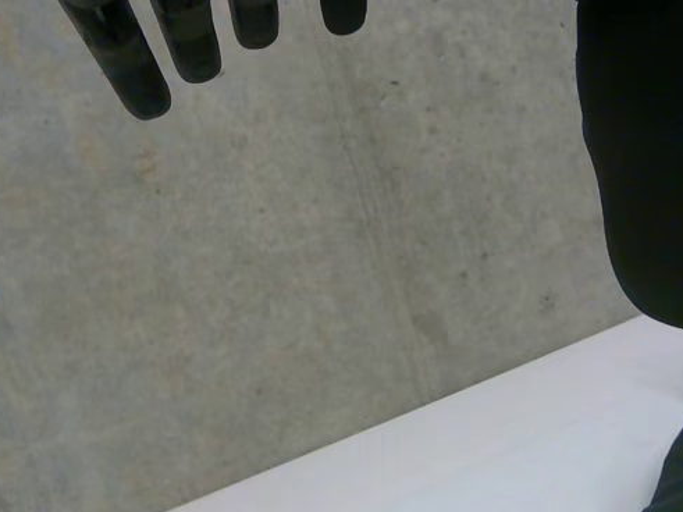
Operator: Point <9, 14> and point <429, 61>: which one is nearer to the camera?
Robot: The closer one is point <9, 14>.
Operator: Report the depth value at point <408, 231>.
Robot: Depth: 72.3 centimetres.
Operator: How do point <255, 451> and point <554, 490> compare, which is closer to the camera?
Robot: Going with point <554, 490>.
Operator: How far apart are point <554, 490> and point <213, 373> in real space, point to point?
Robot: Somewhere around 40.5 centimetres.
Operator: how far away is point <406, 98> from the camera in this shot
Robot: It's about 70.6 centimetres away.
